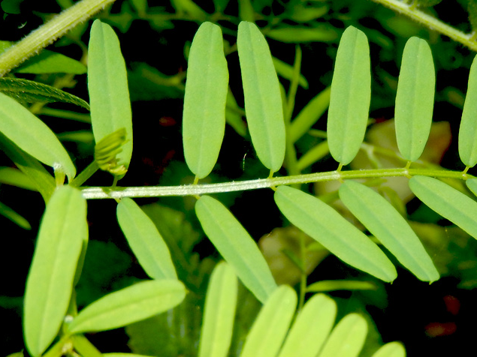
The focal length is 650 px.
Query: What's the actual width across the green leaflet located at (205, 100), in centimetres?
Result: 0.6
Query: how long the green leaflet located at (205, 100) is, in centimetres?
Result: 2.3
